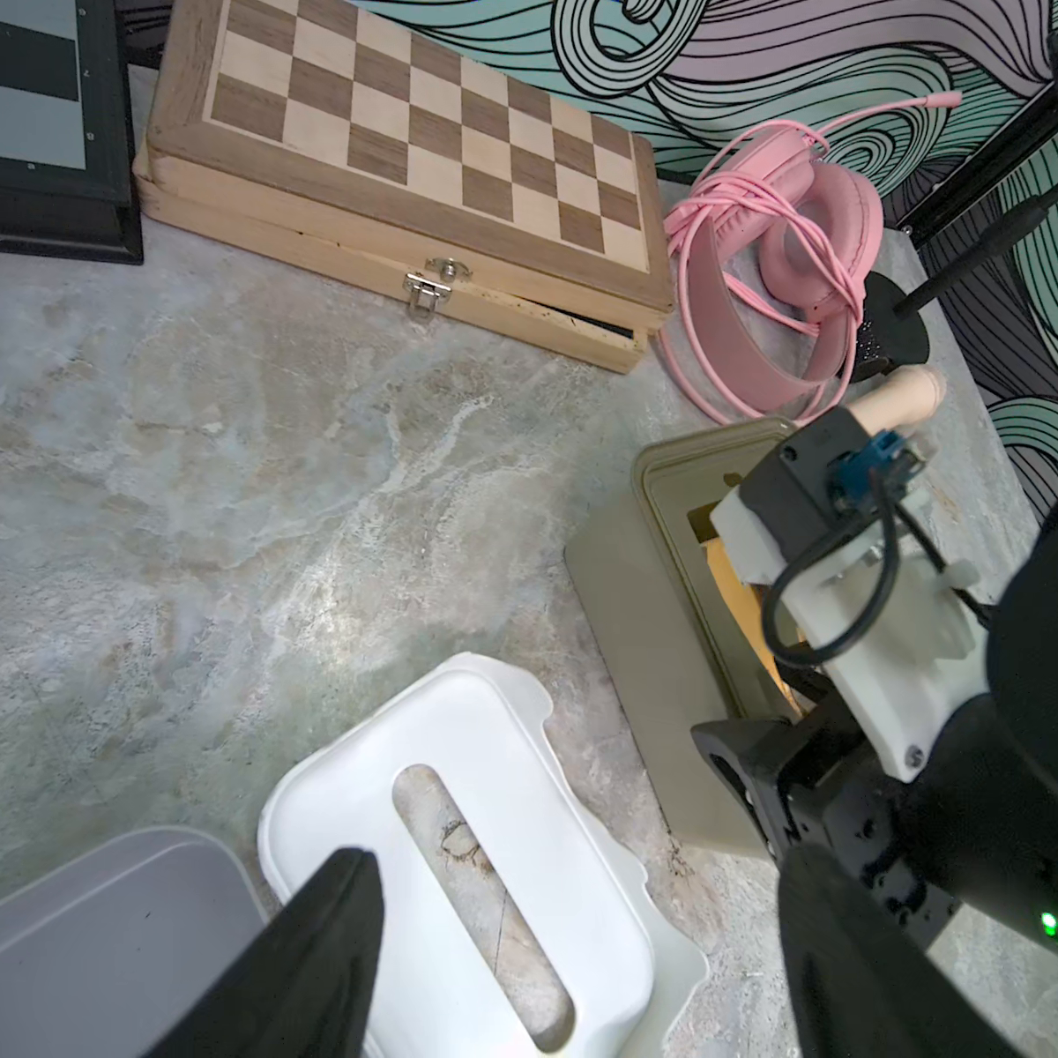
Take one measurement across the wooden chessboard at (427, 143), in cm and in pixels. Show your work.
Actual span ≈ 15.5 cm
Edges: (378, 292), (457, 54)
Apparent span = √((457 − 378)² + (292 − 54)²) = 251 px
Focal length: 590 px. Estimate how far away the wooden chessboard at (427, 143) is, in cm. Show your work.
Distance from the camera = focal length × actual span / apparent span = 590 × 15.5 / 251 = 36.4 cm
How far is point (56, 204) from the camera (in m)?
0.26
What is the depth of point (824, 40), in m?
0.48
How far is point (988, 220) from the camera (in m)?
0.65
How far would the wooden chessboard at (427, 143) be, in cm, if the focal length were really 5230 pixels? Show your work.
Distance from the camera = focal length × actual span / apparent span = 5230 × 15.5 / 251 = 323.0 cm
